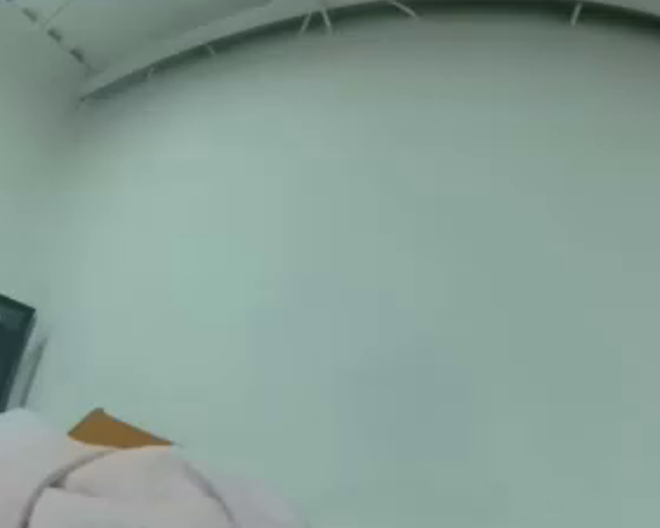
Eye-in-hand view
What's the depth to point (265, 255)? Answer in mm. Reply in plain English. Maybe 1202 mm.
How far does the camera sit from point (319, 149)? Answer in mm. Reply in plain English. Somewhere near 1390 mm.
Point (449, 425) vs point (371, 206): is the first one nearer the camera? Write 1 for yes and 0 for no. 1
Tell me the distance from the camera to point (314, 515). Answer in mm. Reply in plain English. 726 mm or so.
i need the depth for point (67, 267)
Answer in mm. Reply in plain English. Approximately 1642 mm.
From point (559, 335), how far is point (265, 255)? Answer in mm. Reply in plain English. My estimate is 893 mm.
Estimate the camera's range to point (559, 335). Answer in mm. Reply in plain English. That's 813 mm.
